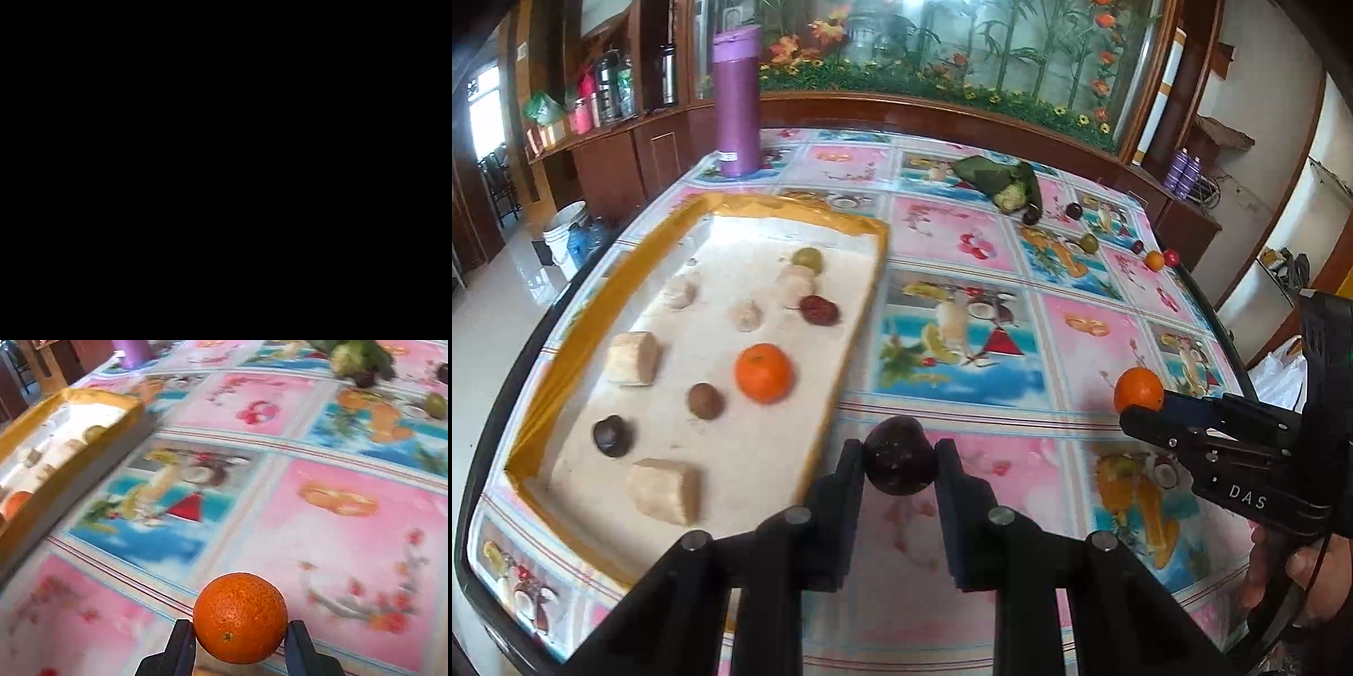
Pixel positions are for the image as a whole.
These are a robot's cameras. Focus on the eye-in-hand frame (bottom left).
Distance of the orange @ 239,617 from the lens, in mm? Roughly 110 mm.
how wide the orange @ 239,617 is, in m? Probably around 0.036 m.
